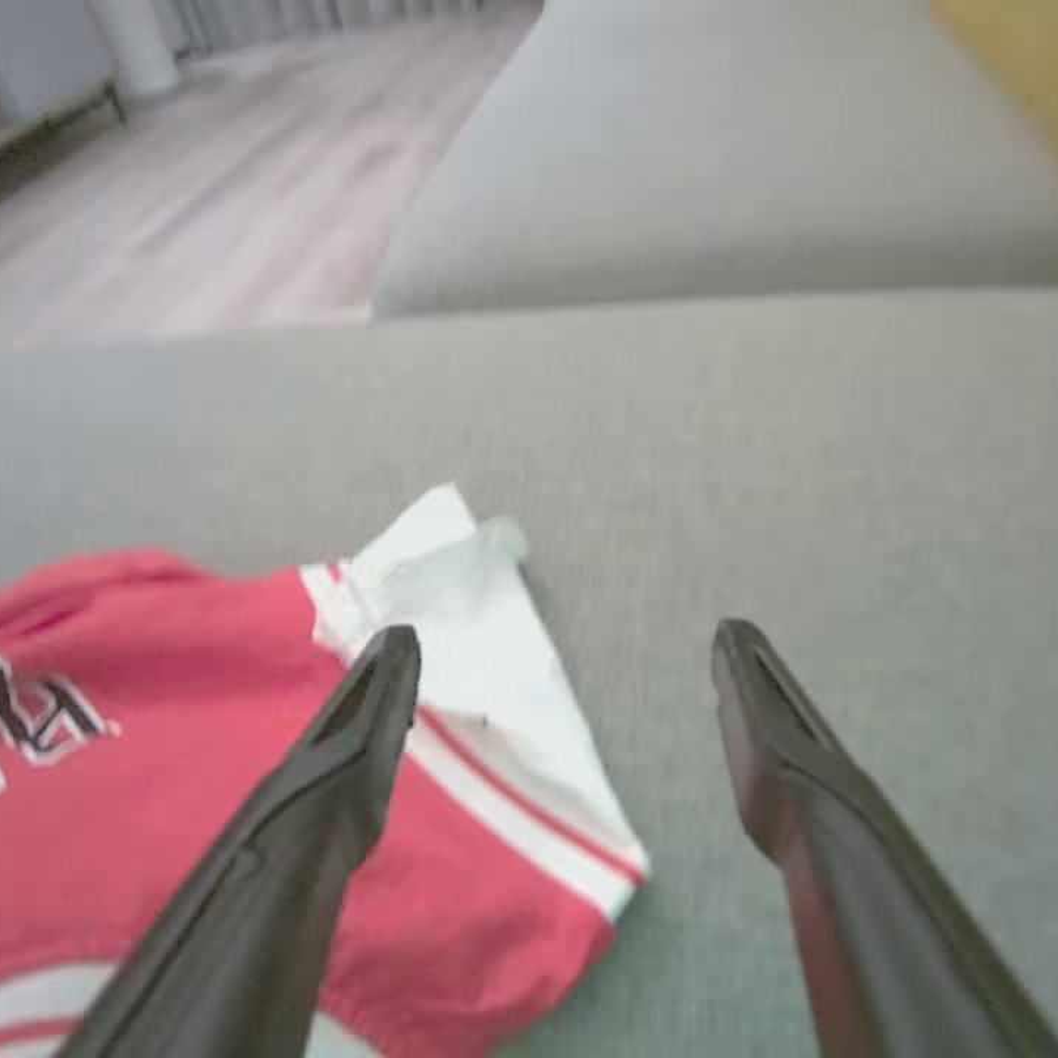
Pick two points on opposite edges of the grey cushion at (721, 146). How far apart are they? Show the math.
Actual size ~ 49.5 cm
Edge pixels: (445, 159), (1030, 132)
Apparent size = sqrt((1030 - 445)**2 + (159 - 132)**2) = 586 px
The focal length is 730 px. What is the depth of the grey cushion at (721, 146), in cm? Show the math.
Depth = focal length * actual size / apparent size = 730 * 49.5 / 586 = 61.7 cm
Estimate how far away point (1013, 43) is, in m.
0.696
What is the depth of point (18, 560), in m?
0.314
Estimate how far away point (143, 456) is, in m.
0.357
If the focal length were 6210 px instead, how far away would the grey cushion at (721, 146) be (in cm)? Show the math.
Depth = focal length * actual size / apparent size = 6210 * 49.5 / 586 = 524.6 cm
